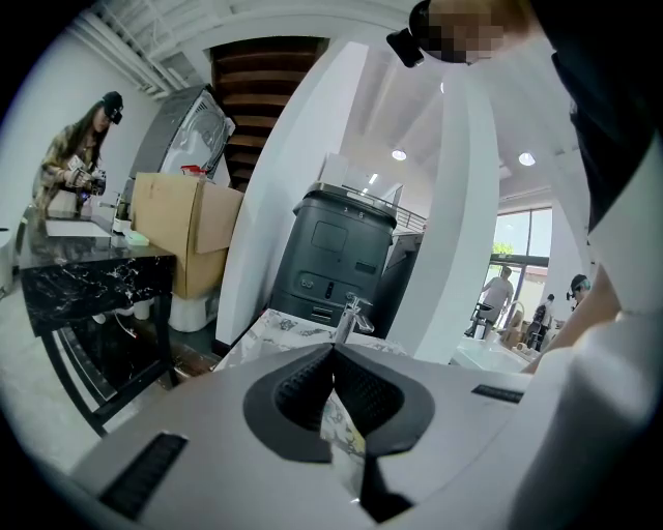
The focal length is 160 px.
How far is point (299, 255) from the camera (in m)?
0.753
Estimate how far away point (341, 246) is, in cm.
74.7
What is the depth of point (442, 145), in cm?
62.6
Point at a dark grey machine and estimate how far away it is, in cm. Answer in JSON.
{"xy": [337, 260], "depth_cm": 75.2}
